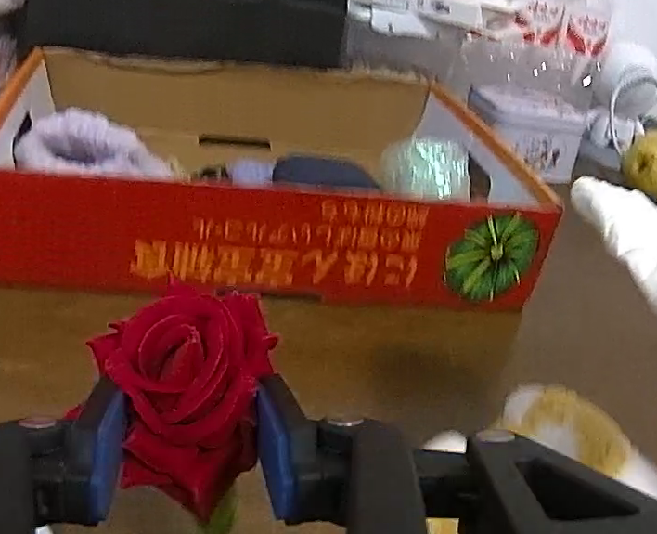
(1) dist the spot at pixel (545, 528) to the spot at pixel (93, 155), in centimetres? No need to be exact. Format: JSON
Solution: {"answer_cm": 35}
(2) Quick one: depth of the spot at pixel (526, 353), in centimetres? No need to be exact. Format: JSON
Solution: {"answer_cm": 38}
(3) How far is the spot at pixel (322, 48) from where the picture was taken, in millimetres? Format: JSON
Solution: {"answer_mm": 530}
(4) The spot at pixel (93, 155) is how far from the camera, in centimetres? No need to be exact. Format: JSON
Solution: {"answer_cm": 37}
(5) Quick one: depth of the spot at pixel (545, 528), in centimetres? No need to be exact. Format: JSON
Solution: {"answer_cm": 7}
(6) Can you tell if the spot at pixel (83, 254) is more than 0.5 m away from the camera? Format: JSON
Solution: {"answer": false}
